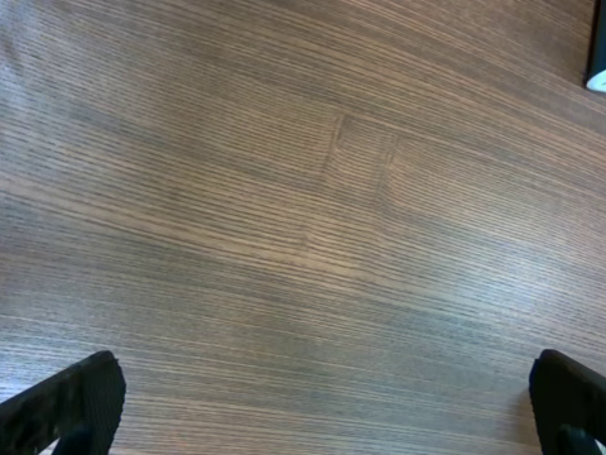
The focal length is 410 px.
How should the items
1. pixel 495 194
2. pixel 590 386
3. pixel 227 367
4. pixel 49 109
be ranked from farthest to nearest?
pixel 495 194
pixel 227 367
pixel 49 109
pixel 590 386

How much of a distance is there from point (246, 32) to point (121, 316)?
0.17 metres

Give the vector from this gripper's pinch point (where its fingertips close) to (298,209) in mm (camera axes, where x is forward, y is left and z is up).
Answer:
(146, 8, 45)

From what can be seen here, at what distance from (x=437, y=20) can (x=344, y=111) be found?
8.3 centimetres

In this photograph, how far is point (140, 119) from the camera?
221 mm

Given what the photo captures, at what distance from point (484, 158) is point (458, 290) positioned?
0.09m

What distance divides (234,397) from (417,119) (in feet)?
0.66

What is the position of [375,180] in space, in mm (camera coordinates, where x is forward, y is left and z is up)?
(248, -45, 29)

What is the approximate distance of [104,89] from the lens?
21.7 cm

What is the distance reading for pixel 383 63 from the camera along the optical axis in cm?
24.2

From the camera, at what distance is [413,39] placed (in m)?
0.24

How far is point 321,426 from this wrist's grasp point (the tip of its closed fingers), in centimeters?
18.7

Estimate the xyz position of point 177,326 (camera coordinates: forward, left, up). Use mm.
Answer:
(235, 70, -56)

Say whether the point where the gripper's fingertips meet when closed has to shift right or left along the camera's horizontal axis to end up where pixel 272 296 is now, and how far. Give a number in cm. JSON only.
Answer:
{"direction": "left", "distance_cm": 2.3}

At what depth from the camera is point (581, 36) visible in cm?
26.5

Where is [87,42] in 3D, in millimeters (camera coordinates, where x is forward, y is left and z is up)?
(213, 108, 93)

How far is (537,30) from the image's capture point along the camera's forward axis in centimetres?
25.8

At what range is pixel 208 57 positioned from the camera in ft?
0.73

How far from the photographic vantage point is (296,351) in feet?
0.82

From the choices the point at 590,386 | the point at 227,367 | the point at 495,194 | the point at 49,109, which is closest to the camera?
the point at 590,386

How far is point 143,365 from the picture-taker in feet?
0.77

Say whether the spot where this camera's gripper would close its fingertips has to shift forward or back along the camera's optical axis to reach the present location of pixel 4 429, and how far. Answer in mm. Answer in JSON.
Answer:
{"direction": "back", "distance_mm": 29}

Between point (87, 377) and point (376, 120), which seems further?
point (376, 120)

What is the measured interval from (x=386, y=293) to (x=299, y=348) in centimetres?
6.4

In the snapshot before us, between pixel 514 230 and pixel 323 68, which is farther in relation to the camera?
pixel 514 230

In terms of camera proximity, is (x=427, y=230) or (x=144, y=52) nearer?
(x=144, y=52)

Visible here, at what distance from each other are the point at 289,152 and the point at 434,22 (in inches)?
4.76
